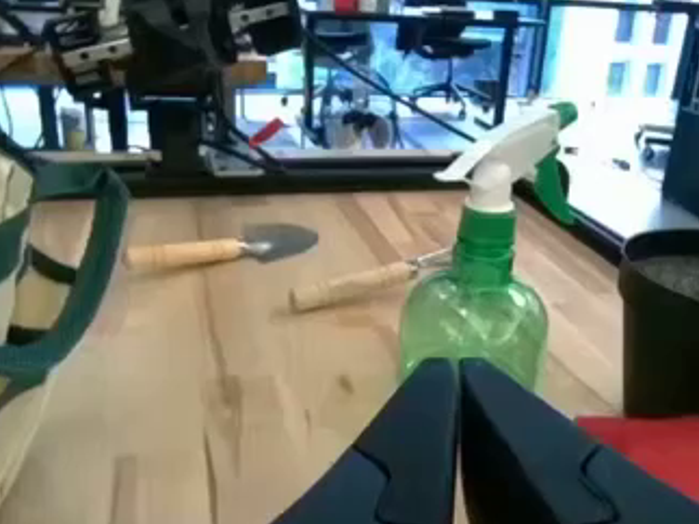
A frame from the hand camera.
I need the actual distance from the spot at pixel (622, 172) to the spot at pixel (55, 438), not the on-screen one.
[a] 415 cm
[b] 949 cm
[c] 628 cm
a
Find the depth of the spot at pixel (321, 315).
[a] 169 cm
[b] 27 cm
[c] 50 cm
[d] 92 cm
c
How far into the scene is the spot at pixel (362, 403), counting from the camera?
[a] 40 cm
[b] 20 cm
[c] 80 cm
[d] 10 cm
a
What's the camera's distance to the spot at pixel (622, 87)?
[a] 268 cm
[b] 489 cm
b
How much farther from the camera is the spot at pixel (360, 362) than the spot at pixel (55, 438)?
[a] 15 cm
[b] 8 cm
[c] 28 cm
b
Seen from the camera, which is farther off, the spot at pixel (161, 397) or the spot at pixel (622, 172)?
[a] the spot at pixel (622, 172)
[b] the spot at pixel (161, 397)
a
